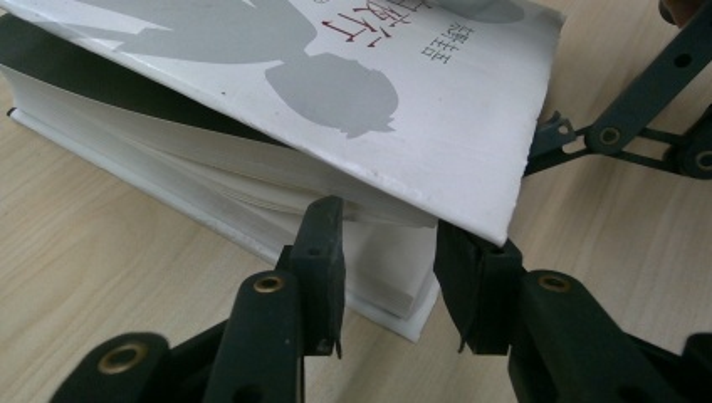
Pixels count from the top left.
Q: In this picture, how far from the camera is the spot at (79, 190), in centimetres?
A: approximately 16.0 cm
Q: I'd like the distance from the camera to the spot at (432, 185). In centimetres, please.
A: approximately 6.7 cm
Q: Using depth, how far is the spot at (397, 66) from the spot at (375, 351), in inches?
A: approximately 3.9 in
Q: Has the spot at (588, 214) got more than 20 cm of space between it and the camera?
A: nope
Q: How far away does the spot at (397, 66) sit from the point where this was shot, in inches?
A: approximately 3.6 in
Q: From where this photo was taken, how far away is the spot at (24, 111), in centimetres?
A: approximately 16.6 cm
